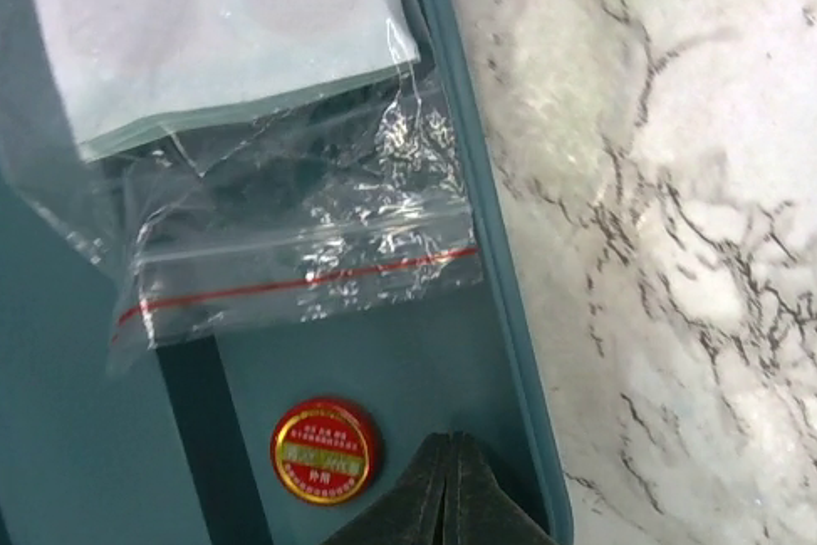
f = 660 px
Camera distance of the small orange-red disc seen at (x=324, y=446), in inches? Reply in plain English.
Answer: The estimated depth of the small orange-red disc seen at (x=324, y=446) from the camera is 6.4 inches.
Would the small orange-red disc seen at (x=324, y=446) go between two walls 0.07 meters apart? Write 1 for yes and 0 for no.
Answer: 1
